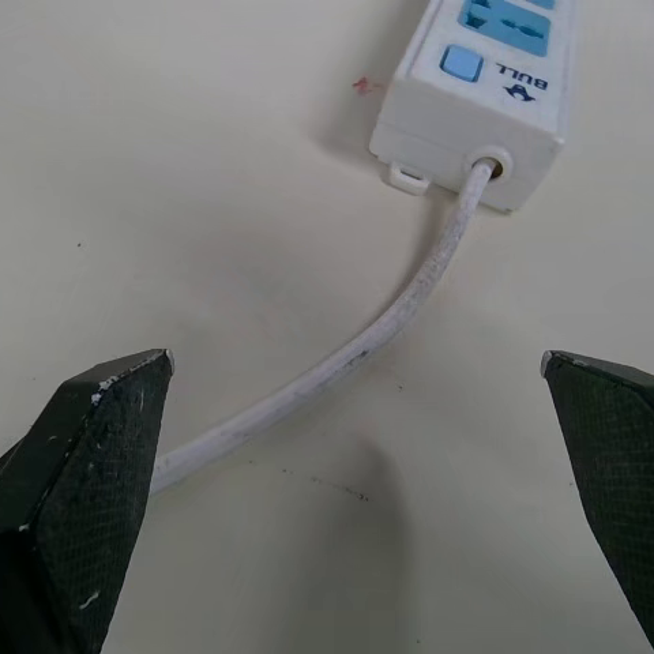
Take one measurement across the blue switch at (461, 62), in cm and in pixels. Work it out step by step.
Actual size: about 1.2 cm
Opposite edges: (445, 55), (480, 70)
Apparent size = sqrt((480 - 445)^2 + (70 - 55)^2) = 38 px
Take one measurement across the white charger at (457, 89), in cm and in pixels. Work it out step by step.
Actual size: about 5.4 cm
Opposite edges: (394, 78), (567, 110)
Apparent size = sqrt((567 - 394)^2 + (110 - 78)^2) = 176 px
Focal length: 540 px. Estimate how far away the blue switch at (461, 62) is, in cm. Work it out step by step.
Distance from the camera = focal length * actual size / apparent size = 540 * 1.2 / 38 = 17.1 cm
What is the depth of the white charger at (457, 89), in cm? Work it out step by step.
Distance from the camera = focal length * actual size / apparent size = 540 * 5.4 / 176 = 16.6 cm
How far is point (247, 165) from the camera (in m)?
0.168
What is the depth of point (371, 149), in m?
0.173
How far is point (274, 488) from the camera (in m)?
0.116
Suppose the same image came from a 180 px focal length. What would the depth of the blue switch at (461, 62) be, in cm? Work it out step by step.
Distance from the camera = focal length * actual size / apparent size = 180 * 1.2 / 38 = 5.7 cm
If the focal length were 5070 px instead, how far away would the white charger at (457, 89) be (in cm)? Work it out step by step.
Distance from the camera = focal length * actual size / apparent size = 5070 * 5.4 / 176 = 155.6 cm
